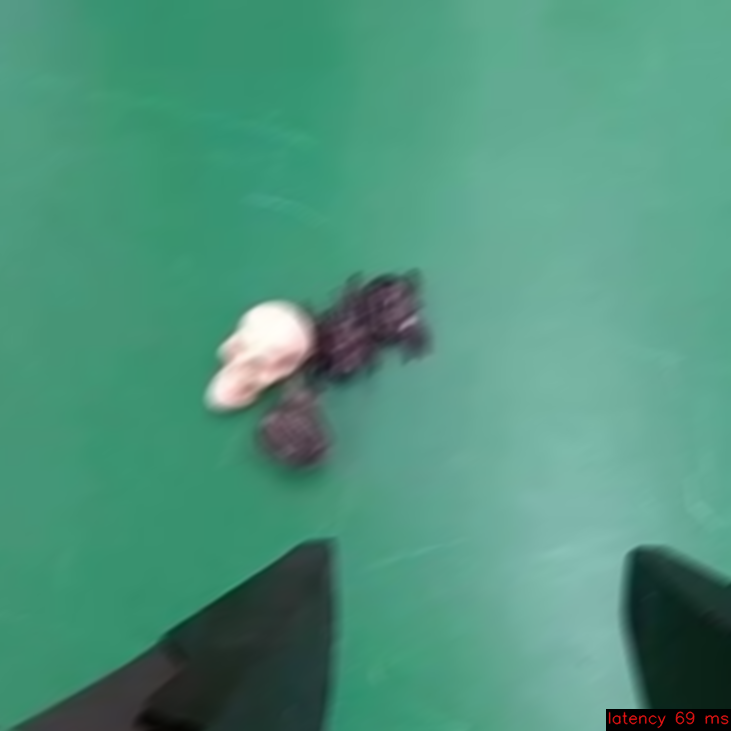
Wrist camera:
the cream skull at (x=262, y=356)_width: 1.9 cm
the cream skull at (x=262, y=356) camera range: 22.9 cm
